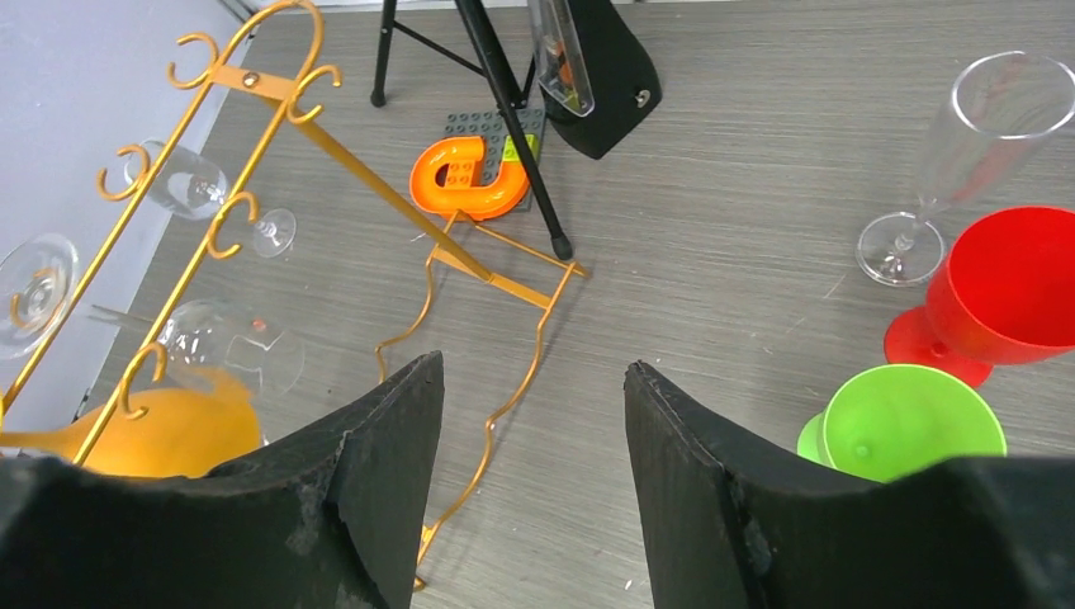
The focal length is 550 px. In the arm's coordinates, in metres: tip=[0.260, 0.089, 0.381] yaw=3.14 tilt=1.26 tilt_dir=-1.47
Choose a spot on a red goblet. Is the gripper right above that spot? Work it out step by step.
Red goblet: pixel (994, 311)
Where the gripper would land: (670, 467)
Error right in the image ≈ 0.222 m
Error up in the image ≈ 0.081 m
Image right, in the arm's axes = (cos(yaw), sin(yaw)) = (cos(3.14), sin(3.14)) = (-1.000, 0.002)
Image up, in the arm's axes = (-sin(yaw), cos(yaw)) = (-0.002, -1.000)
Move = error right · image right + error up · image up = 0.222 · (-1.000, 0.002) + 0.081 · (-0.002, -1.000) = (-0.222, -0.081) m
Target = tip + move = (0.260, 0.089) + (-0.222, -0.081) = (0.038, 0.008) m
Distance to move = √((-0.222)² + (-0.081)²) = 0.236 m
Lined up (within 0.02 m)? 0.236 ≥ 0.02, so no
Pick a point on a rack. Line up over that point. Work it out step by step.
Rack: pixel (282, 89)
Where the gripper would land: (670, 467)
Error right in the image ≈ -0.143 m
Error up in the image ≈ 0.162 m
Image right, in the arm's axes = (cos(yaw), sin(yaw)) = (cos(3.14), sin(3.14)) = (-1.000, 0.002)
Image up, in the arm's axes = (-sin(yaw), cos(yaw)) = (-0.002, -1.000)
Move = error right · image right + error up · image up = -0.143 · (-1.000, 0.002) + 0.162 · (-0.002, -1.000) = (0.143, -0.162) m
Target = tip + move = (0.260, 0.089) + (0.143, -0.162) = (0.403, -0.073) m
Distance to move = √(0.143² + (-0.162)²) = 0.216 m
Lined up to begin with (within 0.02 m)? 0.216 ≥ 0.02, so no
